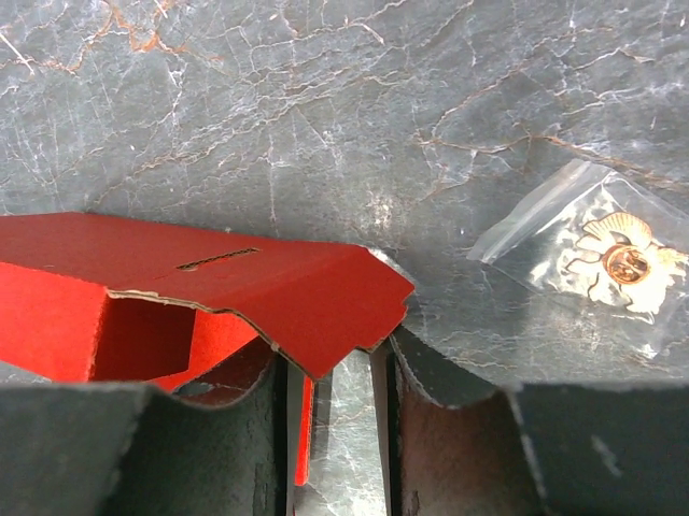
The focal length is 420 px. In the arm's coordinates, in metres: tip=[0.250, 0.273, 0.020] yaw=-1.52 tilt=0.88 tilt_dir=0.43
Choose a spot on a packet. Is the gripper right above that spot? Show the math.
Packet: pixel (589, 241)
Spot straight below the gripper: (346, 305)
Error right in the picture ≈ 0.079 m
Error up in the picture ≈ 0.025 m
Picture right, in the arm's axes = (cos(yaw), sin(yaw)) = (cos(-1.52), sin(-1.52)) = (0.051, -0.999)
Picture up, in the arm's axes = (-sin(yaw), cos(yaw)) = (0.999, 0.051)
Move = error right · picture right + error up · picture up = 0.079 · (0.051, -0.999) + 0.025 · (0.999, 0.051) = (0.029, -0.078) m
Goal = tip + move = (0.250, 0.273) + (0.029, -0.078) = (0.279, 0.195) m
Distance to move = √(0.029² + (-0.078)²) = 0.083 m
Lined up (within 0.02 m)? 0.083 ≥ 0.02, so no
